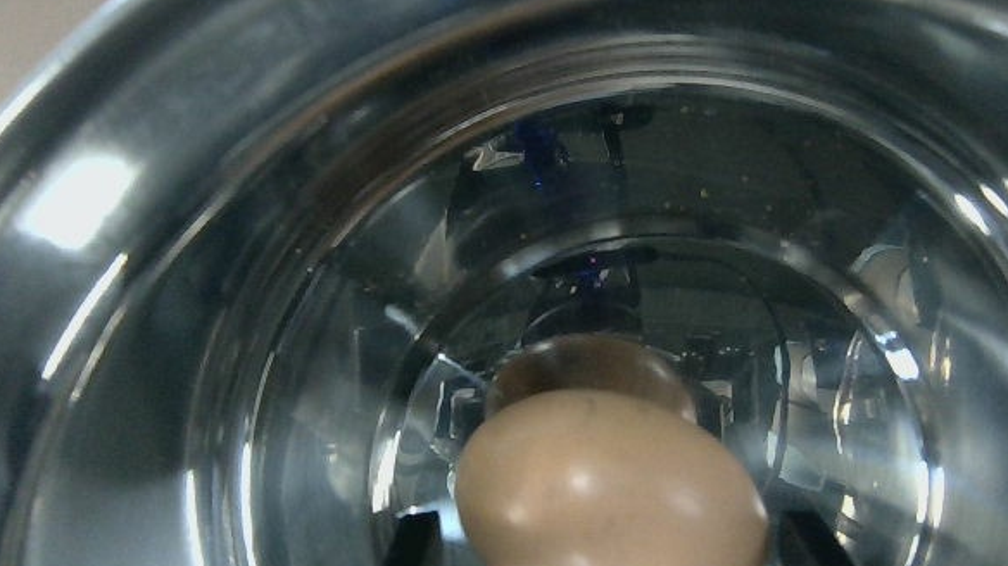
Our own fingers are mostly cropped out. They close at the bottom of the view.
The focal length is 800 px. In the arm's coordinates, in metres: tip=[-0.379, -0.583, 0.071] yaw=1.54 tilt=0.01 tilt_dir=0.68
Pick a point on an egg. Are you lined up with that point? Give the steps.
Egg: at (611, 511)
Where the gripper would land: (608, 549)
Offset right in the picture ≈ -0.002 m
Offset up in the picture ≈ 0.020 m
Picture right, in the arm's axes = (cos(yaw), sin(yaw)) = (cos(1.54), sin(1.54)) = (0.031, 1.000)
Picture up, in the arm's axes = (-sin(yaw), cos(yaw)) = (-1.000, 0.031)
Move = offset right · picture right + offset up · picture up = -0.002 · (0.031, 1.000) + 0.020 · (-1.000, 0.031) = (-0.020, -0.001) m
Target = tip + move = (-0.379, -0.583) + (-0.020, -0.001) = (-0.399, -0.584) m
Distance to move = √((-0.020)² + (-0.001)²) = 0.02002 m
Lined up (within 0.02 m)? 0.02002 ≥ 0.02, so no
